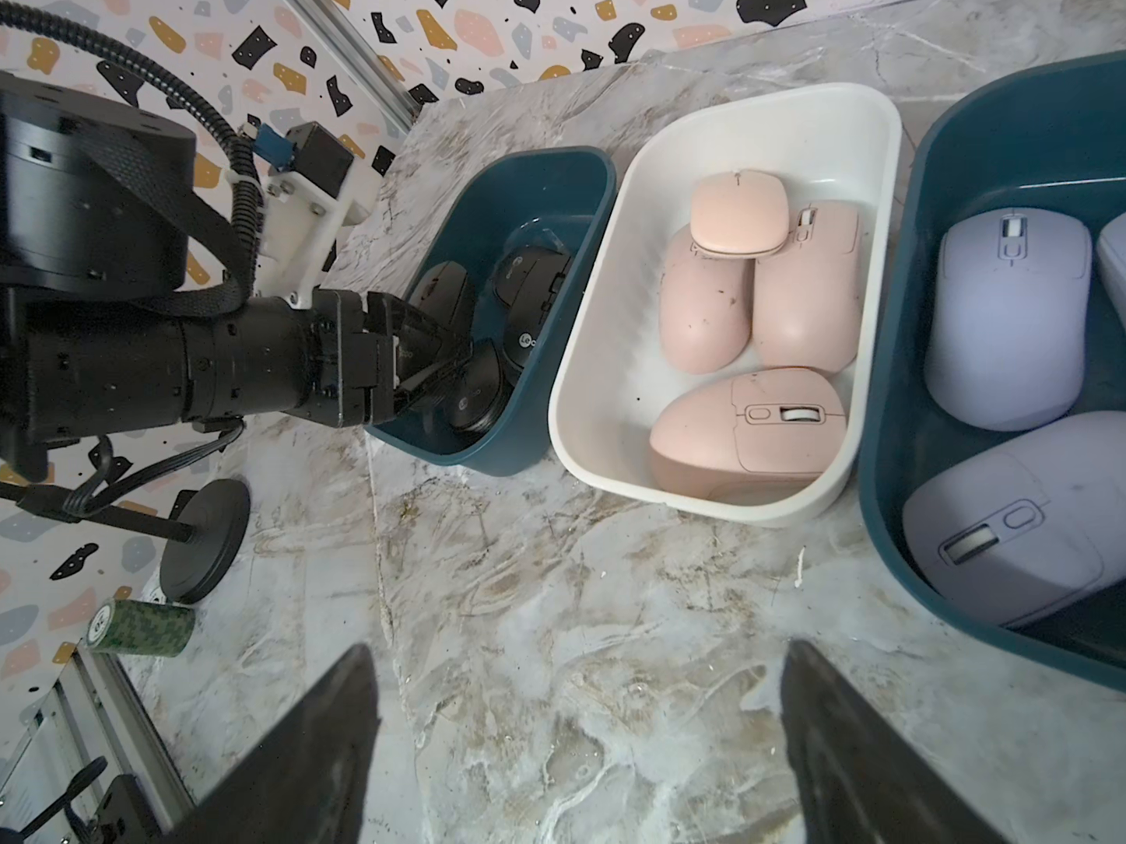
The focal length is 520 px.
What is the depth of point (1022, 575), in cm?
19.6
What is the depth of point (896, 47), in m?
0.370
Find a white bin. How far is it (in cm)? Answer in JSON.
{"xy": [818, 135], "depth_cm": 32.3}
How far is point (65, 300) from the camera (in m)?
0.192
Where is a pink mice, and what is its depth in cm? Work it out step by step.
Pixel: (807, 291)
Endpoints: (804, 366), (811, 204)
Apparent size = sqrt((811 - 804)^2 + (366 - 204)^2) = 162 px
True size ≈ 9.3 cm
Distance = focal length * true size / apparent size = 520 * 9.3 / 162 = 29.9 cm
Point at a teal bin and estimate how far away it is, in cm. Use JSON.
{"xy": [1092, 135], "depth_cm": 25.1}
